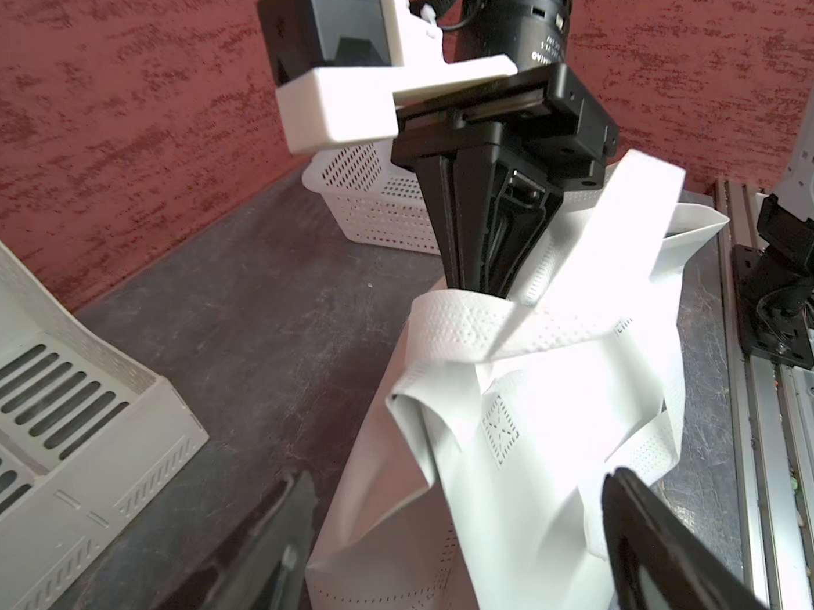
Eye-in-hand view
From the viewpoint of this photo, the white perforated plastic basket near (390, 203) is 46.6 centimeters away.
The lateral correction needed for the white perforated plastic basket near (390, 203) is to the left.
